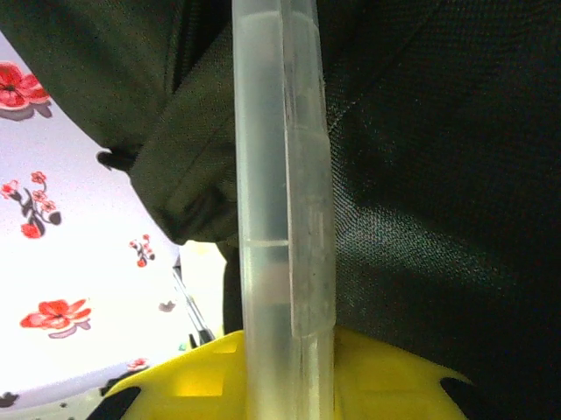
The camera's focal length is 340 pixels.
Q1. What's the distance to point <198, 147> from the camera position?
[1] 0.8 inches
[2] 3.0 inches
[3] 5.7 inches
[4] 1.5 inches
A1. 3

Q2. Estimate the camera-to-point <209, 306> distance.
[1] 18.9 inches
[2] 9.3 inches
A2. 1

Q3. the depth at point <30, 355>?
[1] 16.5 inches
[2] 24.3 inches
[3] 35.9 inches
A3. 2

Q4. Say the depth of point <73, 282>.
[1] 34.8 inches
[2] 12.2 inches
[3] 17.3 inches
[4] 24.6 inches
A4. 4

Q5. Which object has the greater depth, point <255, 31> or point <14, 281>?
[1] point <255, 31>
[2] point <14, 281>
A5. 2

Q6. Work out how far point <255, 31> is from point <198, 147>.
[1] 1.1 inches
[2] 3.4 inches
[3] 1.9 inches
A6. 2

